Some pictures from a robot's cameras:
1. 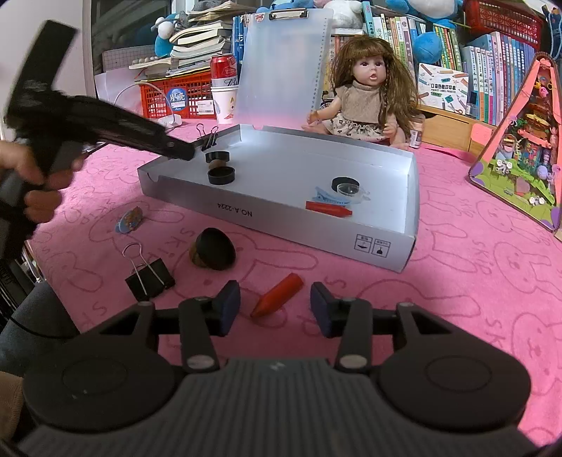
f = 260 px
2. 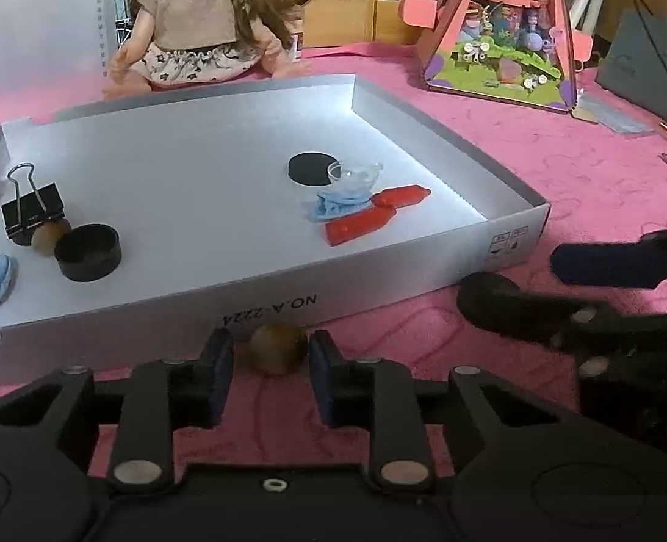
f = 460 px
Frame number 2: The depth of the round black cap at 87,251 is 20 centimeters.
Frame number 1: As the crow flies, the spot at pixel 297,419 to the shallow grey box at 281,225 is 18 centimeters.
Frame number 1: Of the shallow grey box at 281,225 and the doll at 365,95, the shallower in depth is the shallow grey box.
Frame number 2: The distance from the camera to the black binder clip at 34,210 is 19 centimeters.
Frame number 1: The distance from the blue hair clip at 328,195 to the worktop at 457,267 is 15 centimeters.
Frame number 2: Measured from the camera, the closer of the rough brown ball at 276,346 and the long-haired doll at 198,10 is the rough brown ball.
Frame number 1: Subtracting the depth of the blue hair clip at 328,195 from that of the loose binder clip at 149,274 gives -9 centimeters.
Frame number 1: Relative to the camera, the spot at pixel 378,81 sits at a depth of 42 centimeters.
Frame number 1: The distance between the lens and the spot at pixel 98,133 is 15 centimeters.
